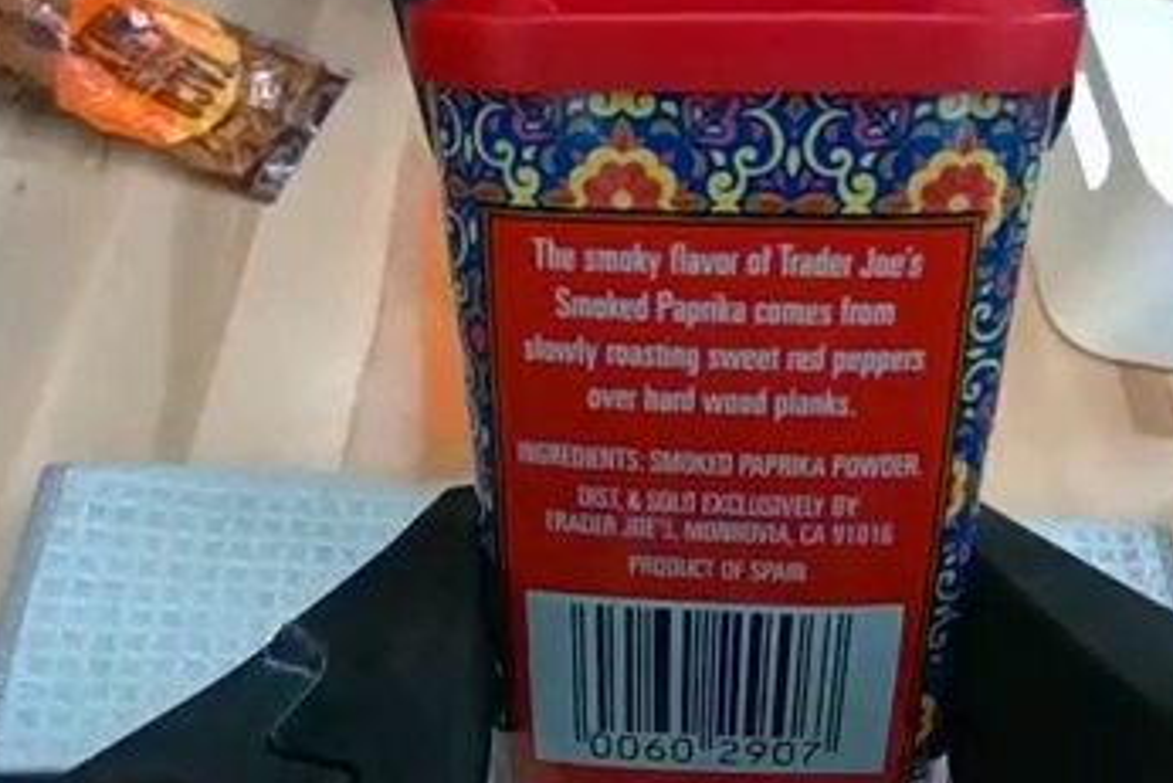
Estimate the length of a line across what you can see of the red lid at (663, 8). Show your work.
True size ≈ 4.2 cm
Edge pixels: (418, 8), (1069, 8)
Apparent size = 1069 − 418 = 651 px
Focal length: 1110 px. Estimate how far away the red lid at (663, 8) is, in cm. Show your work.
Distance = focal length × true size ÷ apparent size = 1110 × 4.2 ÷ 651 = 7.2 cm
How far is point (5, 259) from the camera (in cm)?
35.3
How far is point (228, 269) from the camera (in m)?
0.37
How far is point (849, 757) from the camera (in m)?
0.09
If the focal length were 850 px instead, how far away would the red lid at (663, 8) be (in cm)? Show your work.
Distance = focal length × true size ÷ apparent size = 850 × 4.2 ÷ 651 = 5.5 cm
